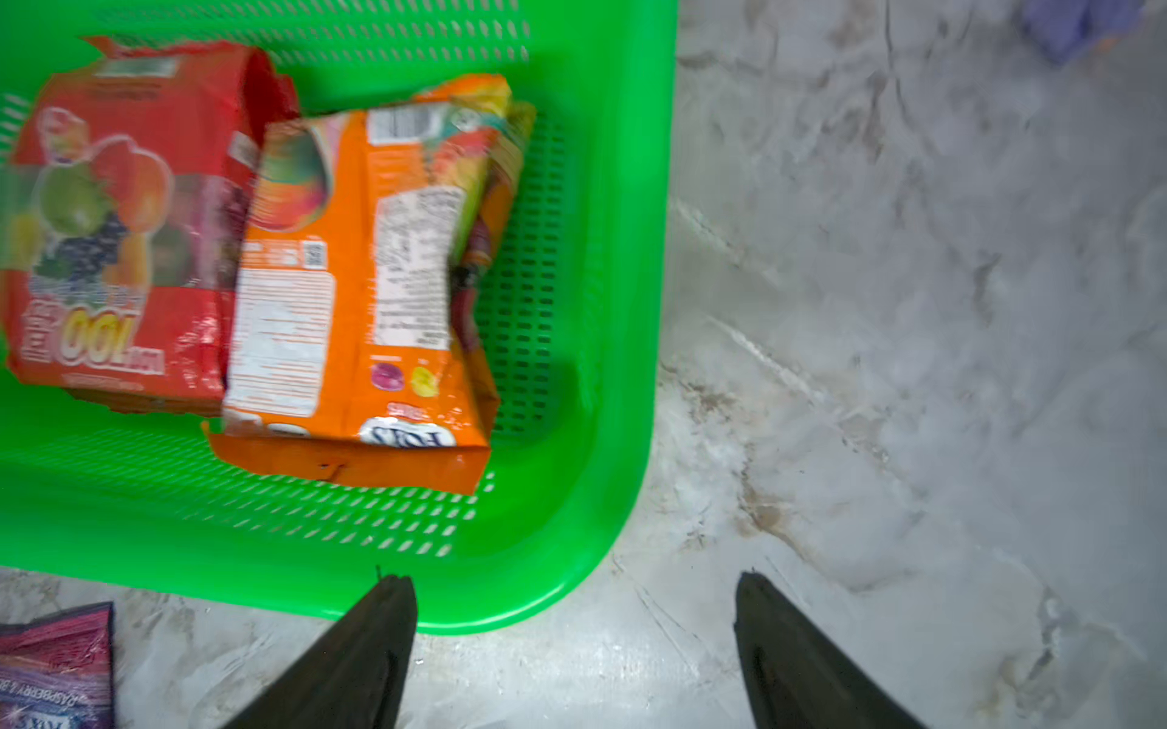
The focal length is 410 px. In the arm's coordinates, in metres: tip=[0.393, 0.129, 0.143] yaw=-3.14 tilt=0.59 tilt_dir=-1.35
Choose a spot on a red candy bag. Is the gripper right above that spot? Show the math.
Red candy bag: at (135, 155)
Spot straight below the gripper: (592, 551)
Error right in the picture ≈ -0.223 m
Error up in the picture ≈ 0.151 m
Picture right, in the arm's axes = (cos(yaw), sin(yaw)) = (cos(-3.14), sin(-3.14)) = (-1.000, -0.002)
Picture up, in the arm's axes = (-sin(yaw), cos(yaw)) = (0.002, -1.000)
Move = error right × picture right + error up × picture up = -0.223 × (-1.000, -0.002) + 0.151 × (0.002, -1.000) = (0.223, -0.151) m
New position = tip + move = (0.393, 0.129) + (0.223, -0.151) = (0.616, -0.022) m
Length of the move = √(0.223² + (-0.151)²) = 0.269 m
Lined up (within 0.02 m)? 0.269 ≥ 0.02, so no
